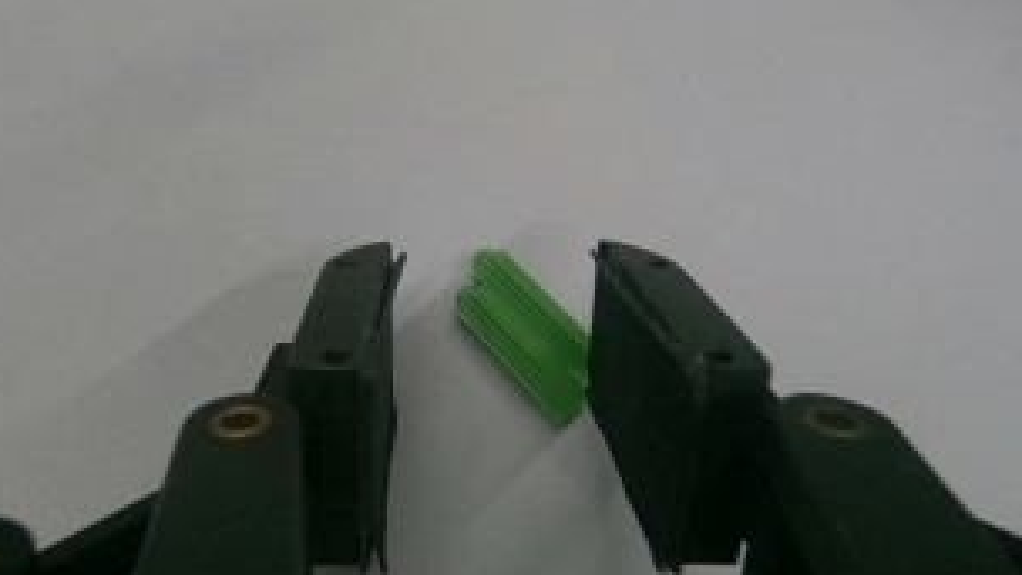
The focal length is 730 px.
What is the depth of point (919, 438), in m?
0.12
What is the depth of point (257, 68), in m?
0.14
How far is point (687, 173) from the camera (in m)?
0.14
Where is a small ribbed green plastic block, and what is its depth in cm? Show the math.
Position in the image: (516, 321)
Edge pixels: (475, 274), (584, 394)
Apparent span = sqrt((584 - 475)**2 + (394 - 274)**2) = 162 px
Real span ~ 2.6 cm
Depth = focal length * real span / apparent span = 730 * 2.6 / 162 = 11.7 cm
